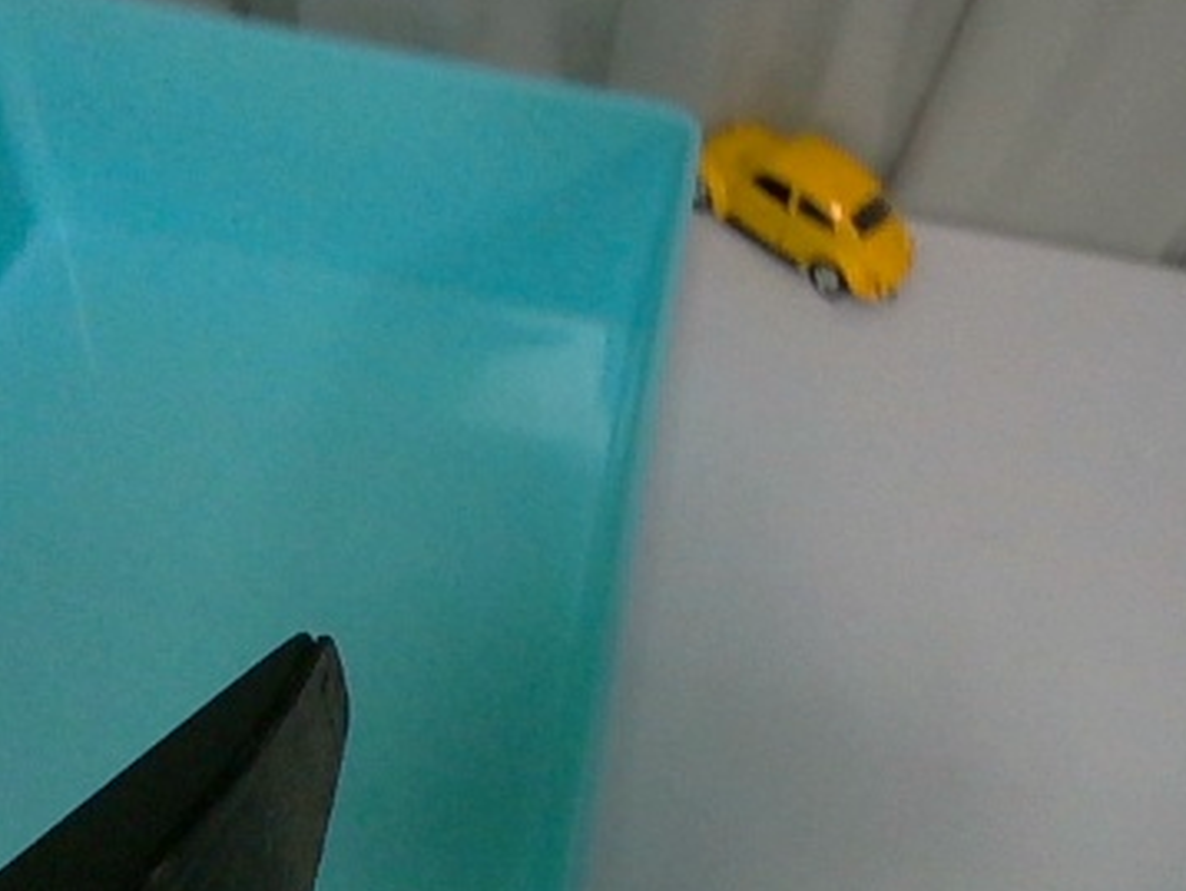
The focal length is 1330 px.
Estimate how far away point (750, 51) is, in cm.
51.4
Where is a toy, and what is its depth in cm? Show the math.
Position in the image: (800, 197)
Edges: (775, 253), (848, 150)
Size in the image = sqrt((848 - 775)^2 + (253 - 150)^2) = 126 px
Actual size: about 5.0 cm
Distance from the camera = focal length * actual size / size in the image = 1330 * 5.0 / 126 = 52.8 cm
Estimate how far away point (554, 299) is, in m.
0.488
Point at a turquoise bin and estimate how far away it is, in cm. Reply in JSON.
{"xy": [160, 266], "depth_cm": 47.8}
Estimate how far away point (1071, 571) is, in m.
0.471
